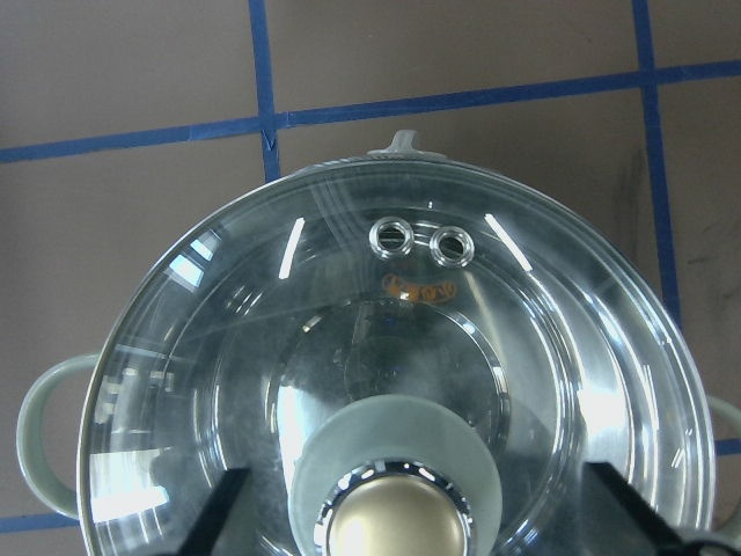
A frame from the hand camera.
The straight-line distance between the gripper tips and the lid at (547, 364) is 4.5 inches.
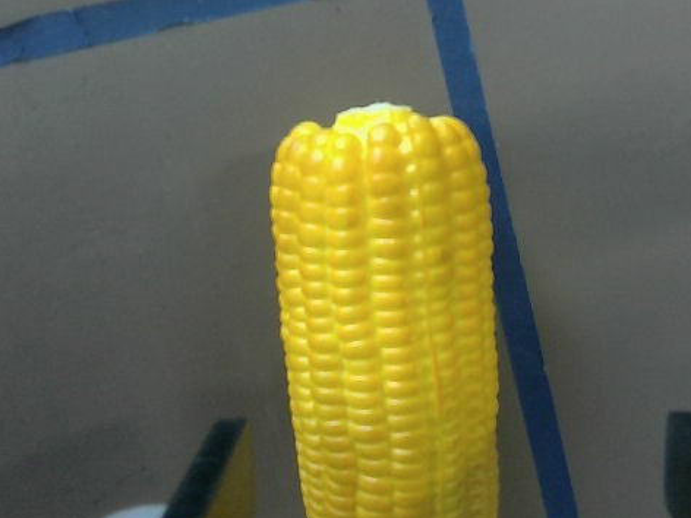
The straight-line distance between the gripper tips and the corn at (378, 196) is 2.4 inches.
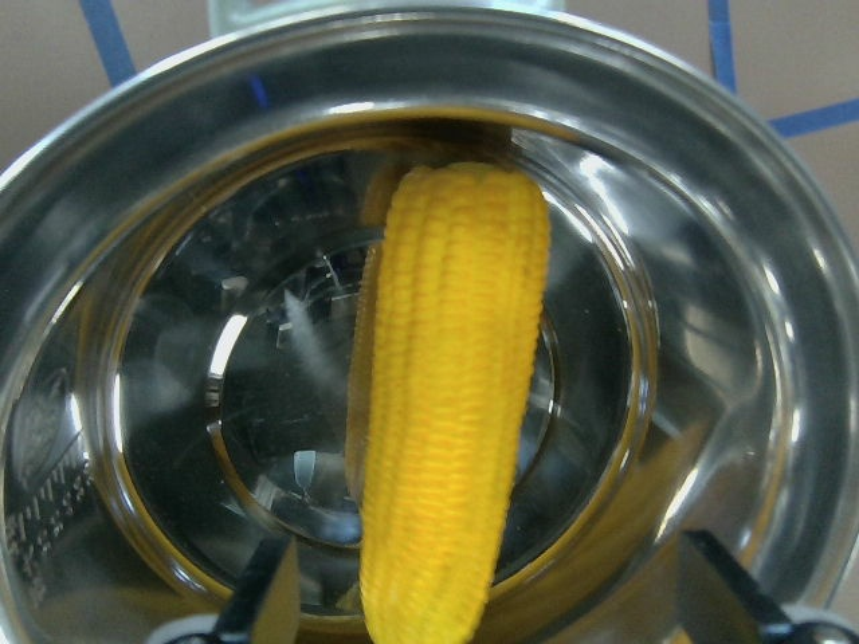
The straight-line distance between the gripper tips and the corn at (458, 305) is 2.5 inches.
